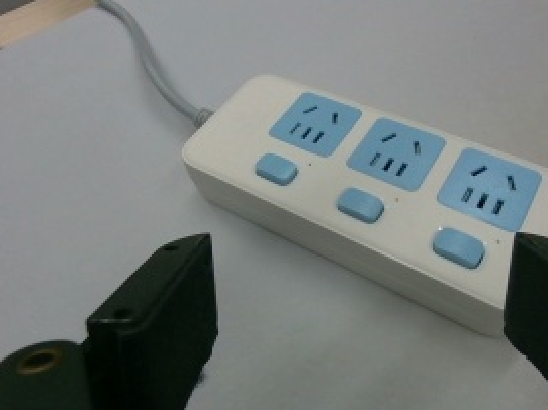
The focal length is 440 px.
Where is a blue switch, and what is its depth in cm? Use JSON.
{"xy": [460, 247], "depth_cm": 16.5}
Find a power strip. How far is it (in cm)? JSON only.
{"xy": [409, 202], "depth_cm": 18.0}
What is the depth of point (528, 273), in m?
0.091
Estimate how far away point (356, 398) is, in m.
0.167
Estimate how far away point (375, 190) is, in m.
0.184
